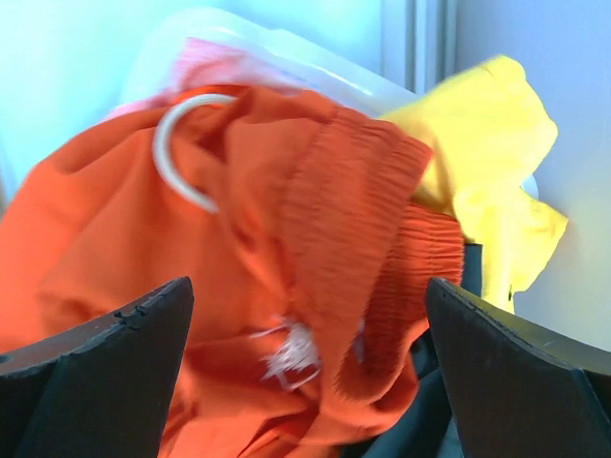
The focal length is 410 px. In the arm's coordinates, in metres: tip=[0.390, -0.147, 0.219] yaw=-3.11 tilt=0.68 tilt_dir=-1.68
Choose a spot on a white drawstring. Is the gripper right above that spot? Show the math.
White drawstring: at (167, 172)
Where the gripper would land: (305, 272)
Gap right in the picture ≈ -0.060 m
Gap up in the picture ≈ 0.039 m
Picture right, in the arm's axes = (cos(yaw), sin(yaw)) = (cos(-3.11), sin(-3.11)) = (-1.000, -0.032)
Picture up, in the arm's axes = (-sin(yaw), cos(yaw)) = (0.032, -1.000)
Move = gap right · picture right + gap up · picture up = -0.060 · (-1.000, -0.032) + 0.039 · (0.032, -1.000) = (0.061, -0.037) m
New position = tip + move = (0.390, -0.147) + (0.061, -0.037) = (0.451, -0.184) m
Length of the move = √(0.061² + (-0.037)²) = 0.071 m
Lined up (within 0.02 m)? 0.071 ≥ 0.02, so no
